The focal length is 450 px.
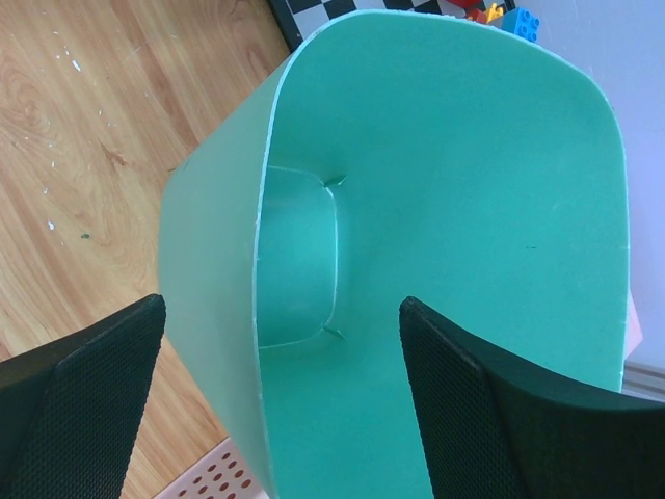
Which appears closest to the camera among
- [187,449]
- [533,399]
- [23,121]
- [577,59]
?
[533,399]

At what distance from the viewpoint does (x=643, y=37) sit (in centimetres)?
48.2

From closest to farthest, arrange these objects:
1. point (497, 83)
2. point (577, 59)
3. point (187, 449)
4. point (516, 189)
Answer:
point (497, 83)
point (516, 189)
point (187, 449)
point (577, 59)

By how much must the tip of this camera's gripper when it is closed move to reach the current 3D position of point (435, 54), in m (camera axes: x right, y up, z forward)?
(0.063, 0.105, 0.052)

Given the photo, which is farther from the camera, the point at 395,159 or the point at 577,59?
the point at 577,59

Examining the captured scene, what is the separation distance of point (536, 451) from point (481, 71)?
0.624 feet

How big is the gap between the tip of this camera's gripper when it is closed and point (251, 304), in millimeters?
14

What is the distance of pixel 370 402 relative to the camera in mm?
328

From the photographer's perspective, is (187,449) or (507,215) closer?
(507,215)

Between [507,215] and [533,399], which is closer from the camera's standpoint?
[533,399]

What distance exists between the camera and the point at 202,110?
14.99 inches

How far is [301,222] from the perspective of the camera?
41.5 centimetres

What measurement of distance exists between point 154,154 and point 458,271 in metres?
0.258

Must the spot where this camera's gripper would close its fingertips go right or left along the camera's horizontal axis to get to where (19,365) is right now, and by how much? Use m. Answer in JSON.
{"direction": "left", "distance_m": 0.045}

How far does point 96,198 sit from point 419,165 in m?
0.249

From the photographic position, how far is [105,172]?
1.122ft

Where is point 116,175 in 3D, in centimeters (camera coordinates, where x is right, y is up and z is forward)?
(-17.4, 6.0, 34.6)

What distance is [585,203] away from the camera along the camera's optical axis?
0.253 m

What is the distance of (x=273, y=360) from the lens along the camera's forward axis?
0.401 metres

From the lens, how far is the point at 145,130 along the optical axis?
0.357 metres

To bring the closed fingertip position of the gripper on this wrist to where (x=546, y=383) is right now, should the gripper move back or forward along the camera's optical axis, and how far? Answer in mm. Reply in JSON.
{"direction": "back", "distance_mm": 66}

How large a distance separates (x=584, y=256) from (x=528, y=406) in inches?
8.55

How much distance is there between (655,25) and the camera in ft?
1.542

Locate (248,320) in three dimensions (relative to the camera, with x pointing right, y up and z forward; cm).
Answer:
(-2.6, -2.2, 13.9)

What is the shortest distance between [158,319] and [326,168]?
0.272 metres

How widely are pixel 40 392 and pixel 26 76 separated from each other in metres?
0.332

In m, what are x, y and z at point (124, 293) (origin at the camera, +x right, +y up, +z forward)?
(-0.170, -0.036, 0.351)
